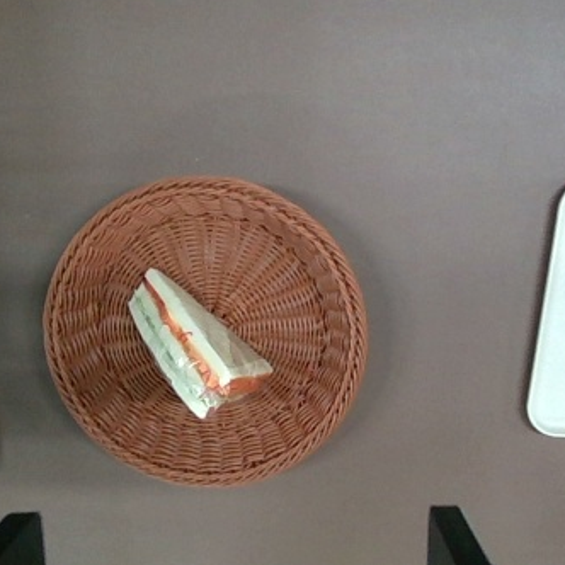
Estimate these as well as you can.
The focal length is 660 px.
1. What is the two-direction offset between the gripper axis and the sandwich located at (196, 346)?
left: 9.1 centimetres, then down: 5.2 centimetres
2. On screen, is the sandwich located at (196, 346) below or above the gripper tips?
above
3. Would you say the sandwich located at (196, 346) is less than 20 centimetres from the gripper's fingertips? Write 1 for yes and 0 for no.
0
